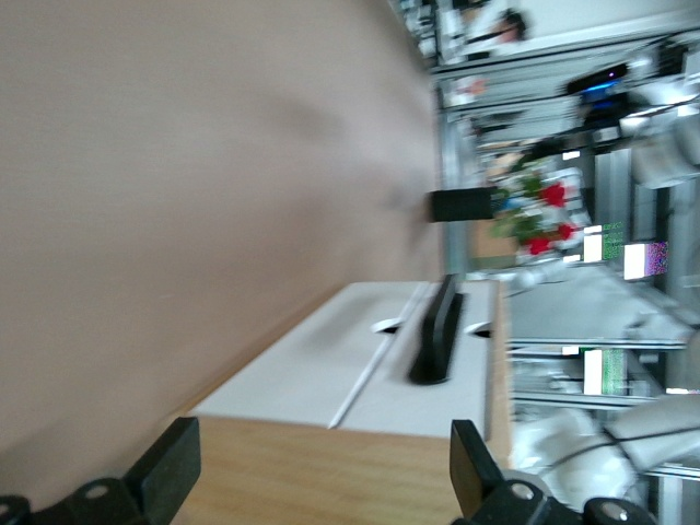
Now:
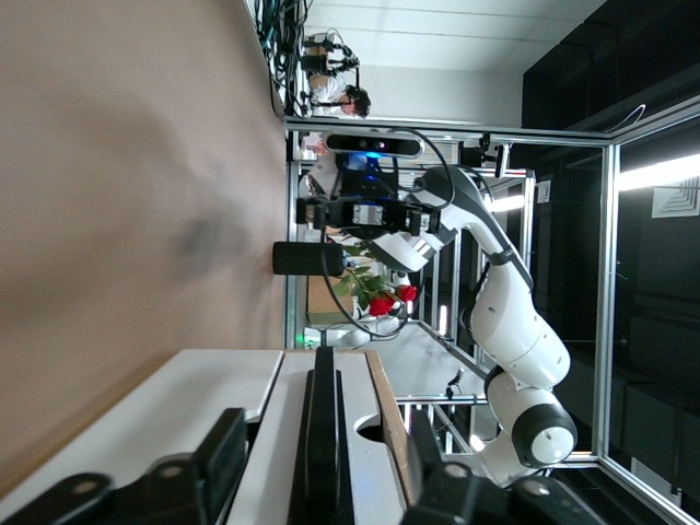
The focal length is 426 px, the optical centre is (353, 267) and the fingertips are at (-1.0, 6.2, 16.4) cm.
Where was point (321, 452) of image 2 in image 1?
[427, 335]
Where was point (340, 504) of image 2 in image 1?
[441, 365]
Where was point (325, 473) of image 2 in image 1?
[428, 346]
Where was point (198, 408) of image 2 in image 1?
[359, 318]
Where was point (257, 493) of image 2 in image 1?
[394, 359]
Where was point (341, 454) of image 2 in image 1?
[448, 340]
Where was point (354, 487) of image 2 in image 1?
[455, 360]
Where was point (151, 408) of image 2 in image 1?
[329, 318]
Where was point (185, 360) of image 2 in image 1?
[352, 289]
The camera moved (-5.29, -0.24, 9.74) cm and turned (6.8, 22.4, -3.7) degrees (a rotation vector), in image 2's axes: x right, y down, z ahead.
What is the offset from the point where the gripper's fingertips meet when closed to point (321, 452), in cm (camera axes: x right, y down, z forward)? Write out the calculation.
Same point in image 1: (427, 335)
Lens distortion: small
Corrected for the turn = (427, 335) rotated by (-6.8, -22.4, 3.7) degrees = (251, 389)
Shift in x = 251 − 321 = -70 px
Pixels from centre = 251 − 353 = -102 px
Depth = (focal length × move right − pixels from centre × move ahead) ÷ shift = (426 × (-5.29) − (-102) × 9.74) ÷ (-70) = (-2253.54 − (-993.48)) ÷ (-70) = -1260.06 ÷ (-70) = 18.0 cm
Right of the camera = (x − centre x) × depth ÷ focal length = (321 − 353) × 18.0 ÷ 426 = -1.4 cm
Down from the camera = (y − centre y) × depth ÷ focal length = (452 − 267) × 18.0 ÷ 426 = 7.8 cm
Offset = (right, down, depth) − fingertips = (-1.4, 7.8, 18.0) − (-1.0, 6.2, 16.4) = (-0.4, 1.6, 1.6) cm
Between the fingers? maybe
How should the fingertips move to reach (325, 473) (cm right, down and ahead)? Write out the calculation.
Same point in image 1: (428, 346)
Lens distortion: small
Corrected for the turn = (428, 346) rotated by (-6.8, -22.4, 3.7) degrees = (252, 401)
Shift in x = 252 − 325 = -73 px
Pixels from centre = 252 − 353 = -101 px
Depth = (focal length × move right − pixels from centre × move ahead) ÷ shift = (426 × (-5.29) − (-101) × 9.74) ÷ (-73) = (-2253.54 − (-983.74)) ÷ (-73) = -1269.8 ÷ (-73) = 17.4 cm
Right of the camera = (x − centre x) × depth ÷ focal length = (325 − 353) × 17.4 ÷ 426 = -1.1 cm
Down from the camera = (y − centre y) × depth ÷ focal length = (473 − 267) × 17.4 ÷ 426 = 8.4 cm
Offset = (right, down, depth) − fingertips = (-1.1, 8.4, 17.4) − (-1.0, 6.2, 16.4) = (-0.1, 2.2, 1.0) cm
Between the fingers? no
